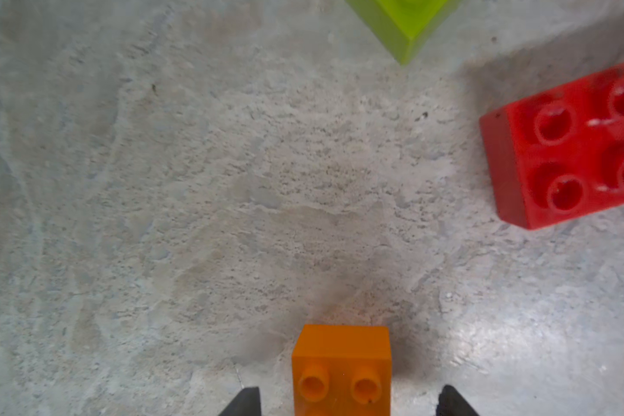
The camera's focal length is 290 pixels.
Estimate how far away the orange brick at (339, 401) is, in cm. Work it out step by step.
Physical size ≈ 3.0 cm
Opposite edges: (294, 401), (390, 401)
Size in pixels = 390 − 294 = 96 px
Depth = focal length × physical size / size in pixels = 290 × 3.0 / 96 = 9.1 cm
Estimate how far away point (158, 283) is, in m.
0.11
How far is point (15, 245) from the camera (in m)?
0.11
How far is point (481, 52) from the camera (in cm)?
8.6
